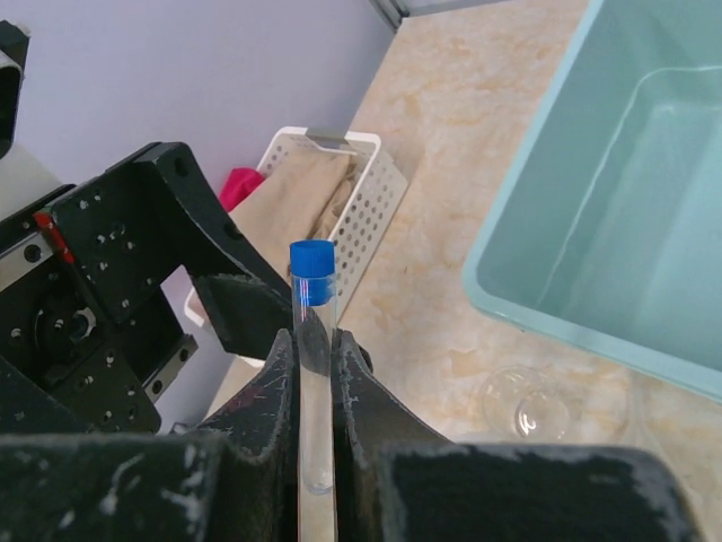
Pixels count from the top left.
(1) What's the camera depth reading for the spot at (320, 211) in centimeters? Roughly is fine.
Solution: 55
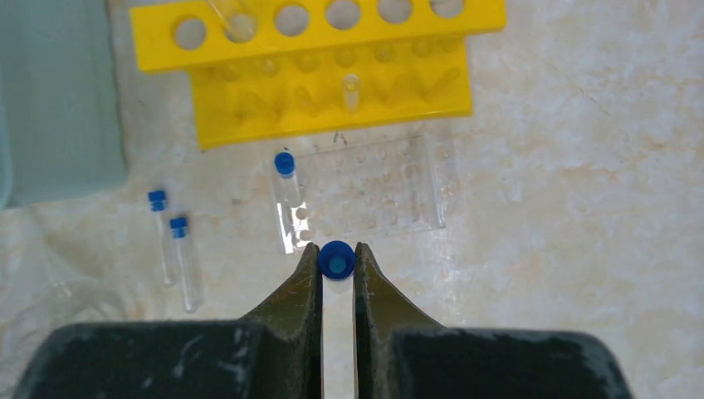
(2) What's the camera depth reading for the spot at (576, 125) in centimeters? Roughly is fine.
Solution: 31
